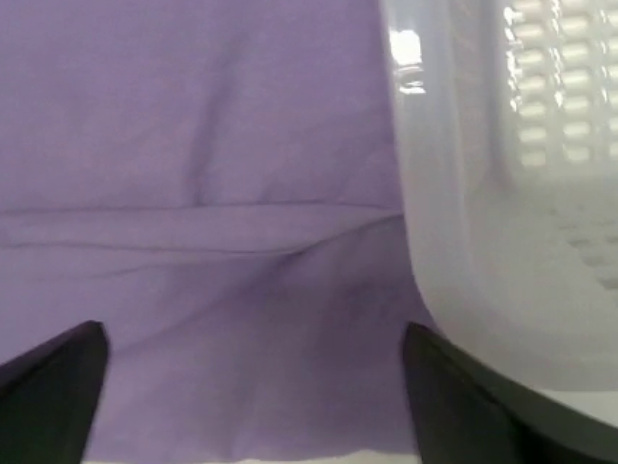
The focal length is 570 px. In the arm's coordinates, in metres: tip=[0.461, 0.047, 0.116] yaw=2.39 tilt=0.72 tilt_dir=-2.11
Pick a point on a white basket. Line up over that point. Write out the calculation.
White basket: at (566, 82)
Going straight down, the gripper lands at: (306, 268)
Offset right in the picture: about 0.098 m
Offset up in the picture: about 0.075 m
Picture right, in the arm's axes = (cos(yaw), sin(yaw)) = (cos(2.39), sin(2.39)) = (-0.731, 0.683)
Picture up, in the arm's axes = (-sin(yaw), cos(yaw)) = (-0.683, -0.731)
Move = offset right * picture right + offset up * picture up = 0.098 * (-0.731, 0.683) + 0.075 * (-0.683, -0.731) = (-0.123, 0.012) m
New position = tip + move = (0.461, 0.047) + (-0.123, 0.012) = (0.338, 0.059) m
Distance to move = sqrt((-0.123)^2 + 0.012^2) = 0.124 m
Lined up already (within 0.02 m)? 0.124 >= 0.02, so no
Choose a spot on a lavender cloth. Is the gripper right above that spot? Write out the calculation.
Lavender cloth: at (114, 118)
Going straight down, the gripper lands at: (306, 268)
Offset right in the picture: about -0.083 m
Offset up in the picture: about 0.063 m
Picture right, in the arm's axes = (cos(yaw), sin(yaw)) = (cos(2.39), sin(2.39)) = (-0.731, 0.683)
Picture up, in the arm's axes = (-sin(yaw), cos(yaw)) = (-0.683, -0.731)
Move = offset right * picture right + offset up * picture up = -0.083 * (-0.731, 0.683) + 0.063 * (-0.683, -0.731) = (0.018, -0.103) m
New position = tip + move = (0.461, 0.047) + (0.018, -0.103) = (0.479, -0.056) m
Distance to move = sqrt(0.018^2 + (-0.103)^2) = 0.105 m
Lined up (within 0.02 m)? 0.105 >= 0.02, so no
